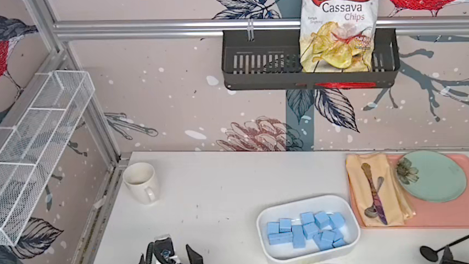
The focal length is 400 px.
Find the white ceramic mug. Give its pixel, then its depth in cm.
(138, 176), 107.5 cm
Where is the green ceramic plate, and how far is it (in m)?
(432, 176), 1.150 m
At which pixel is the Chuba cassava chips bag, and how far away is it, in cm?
(338, 21), 86.4 cm
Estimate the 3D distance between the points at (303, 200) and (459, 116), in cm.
54.5
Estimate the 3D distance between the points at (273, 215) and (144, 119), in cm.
49.0
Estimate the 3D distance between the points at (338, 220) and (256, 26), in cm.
51.6
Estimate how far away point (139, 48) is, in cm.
101.2
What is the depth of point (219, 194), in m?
1.139
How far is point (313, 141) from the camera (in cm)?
124.5
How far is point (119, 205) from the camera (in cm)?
111.5
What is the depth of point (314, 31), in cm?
88.5
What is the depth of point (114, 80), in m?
1.075
